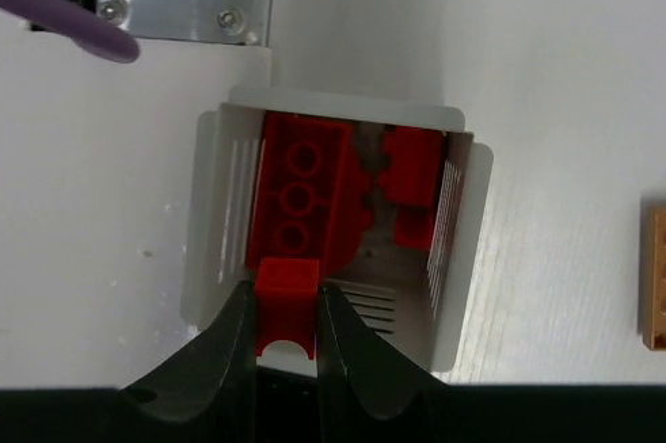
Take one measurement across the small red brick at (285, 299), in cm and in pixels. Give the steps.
Physical size ~ 2.3 cm
Opposite edges: (283, 340), (288, 257)
Apparent size = sqrt((288 - 283)**2 + (340 - 257)**2) = 83 px
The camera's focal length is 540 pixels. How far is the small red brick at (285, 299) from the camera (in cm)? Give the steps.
Distance = focal length * physical size / apparent size = 540 * 2.3 / 83 = 15.0 cm
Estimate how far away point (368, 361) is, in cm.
8.9
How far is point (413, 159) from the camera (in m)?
0.222
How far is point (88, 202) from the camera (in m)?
0.285
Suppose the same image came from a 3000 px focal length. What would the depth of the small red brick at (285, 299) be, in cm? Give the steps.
Distance = focal length * physical size / apparent size = 3000 * 2.3 / 83 = 83.1 cm
